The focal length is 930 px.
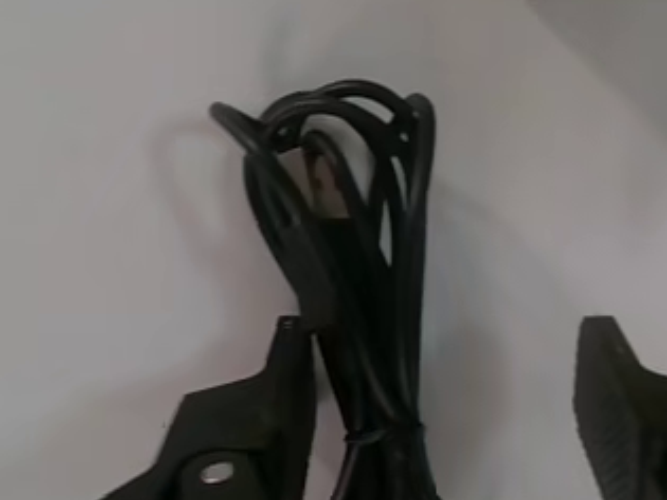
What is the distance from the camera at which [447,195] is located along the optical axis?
19.0cm

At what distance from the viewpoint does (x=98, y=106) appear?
16.3 centimetres

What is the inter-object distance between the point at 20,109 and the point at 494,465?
11.5 cm

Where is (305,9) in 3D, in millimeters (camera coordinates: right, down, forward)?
(-5, -44, 178)

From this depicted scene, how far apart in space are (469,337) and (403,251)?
0.029 m

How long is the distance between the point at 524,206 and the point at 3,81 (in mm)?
104

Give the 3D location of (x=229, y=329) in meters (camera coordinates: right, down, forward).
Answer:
(-0.019, 0.015, 0.174)

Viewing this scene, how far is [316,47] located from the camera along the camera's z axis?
0.178 m

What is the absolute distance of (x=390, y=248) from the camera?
0.583 ft

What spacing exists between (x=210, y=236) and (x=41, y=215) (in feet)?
0.096

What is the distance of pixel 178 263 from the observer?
0.171 metres

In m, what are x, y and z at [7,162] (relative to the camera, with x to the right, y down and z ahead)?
(-0.054, -0.014, 0.160)

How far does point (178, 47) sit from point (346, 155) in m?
0.037

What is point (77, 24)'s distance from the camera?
0.163 m

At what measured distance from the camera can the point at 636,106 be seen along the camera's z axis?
20.9 centimetres

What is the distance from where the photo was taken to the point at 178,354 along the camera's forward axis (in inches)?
6.71

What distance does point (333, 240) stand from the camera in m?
0.170

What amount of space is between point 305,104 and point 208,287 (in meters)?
0.038
